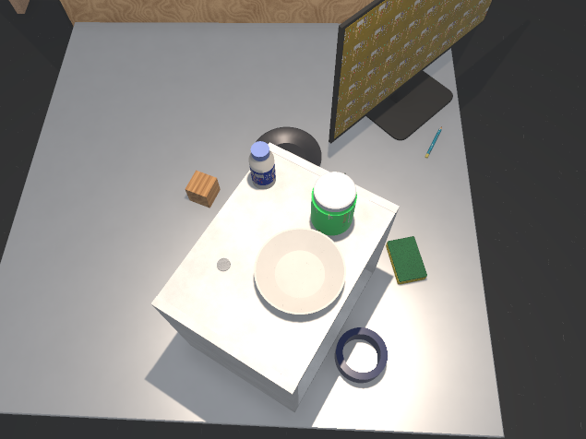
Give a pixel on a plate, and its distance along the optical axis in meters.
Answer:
(300, 270), 0.803 meters

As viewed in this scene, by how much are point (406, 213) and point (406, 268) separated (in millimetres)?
152

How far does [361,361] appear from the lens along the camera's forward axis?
105.0cm

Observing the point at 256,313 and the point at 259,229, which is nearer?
the point at 256,313

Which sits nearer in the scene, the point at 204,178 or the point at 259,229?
the point at 259,229

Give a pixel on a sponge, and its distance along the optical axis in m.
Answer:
(406, 260), 1.120 m

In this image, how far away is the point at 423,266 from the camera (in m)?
1.114

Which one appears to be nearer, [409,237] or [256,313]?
[256,313]

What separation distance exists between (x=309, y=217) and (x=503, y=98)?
171.4cm

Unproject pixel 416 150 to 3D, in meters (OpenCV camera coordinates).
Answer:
(0.313, -0.174, 1.274)

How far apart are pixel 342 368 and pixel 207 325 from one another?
1.150ft

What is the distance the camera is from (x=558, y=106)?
218.9 cm

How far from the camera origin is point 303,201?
862 mm

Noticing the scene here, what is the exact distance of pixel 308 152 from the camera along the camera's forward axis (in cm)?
126.7

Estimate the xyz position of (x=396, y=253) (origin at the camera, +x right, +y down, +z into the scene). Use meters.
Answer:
(0.231, 0.076, 1.128)

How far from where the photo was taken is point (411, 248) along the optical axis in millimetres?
1132

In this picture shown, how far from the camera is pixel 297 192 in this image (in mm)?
870

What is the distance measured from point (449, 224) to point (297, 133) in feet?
1.436

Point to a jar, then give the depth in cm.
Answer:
(333,203), 74.8 cm

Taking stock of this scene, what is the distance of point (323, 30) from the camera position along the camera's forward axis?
4.788 ft
